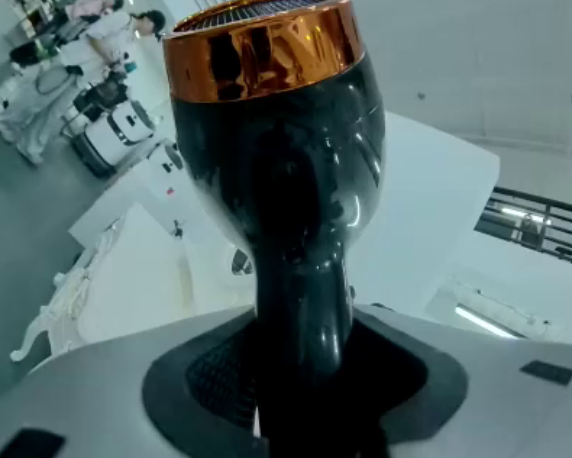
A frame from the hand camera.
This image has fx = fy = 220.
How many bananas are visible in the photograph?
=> There are none.
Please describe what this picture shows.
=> The picture shows a close view of a glossy black object resembling a hair dryer, with a shiny copper-coloured rim, in front of a bright room with pale surfaces and people in the background.
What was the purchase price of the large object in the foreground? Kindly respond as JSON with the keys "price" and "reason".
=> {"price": null, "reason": "The purchase price cannot be determined from the photograph."}
Along the viewing direction, how far away is the hair dryer seen at [277, 136]?
=> It's 0.06 m away.
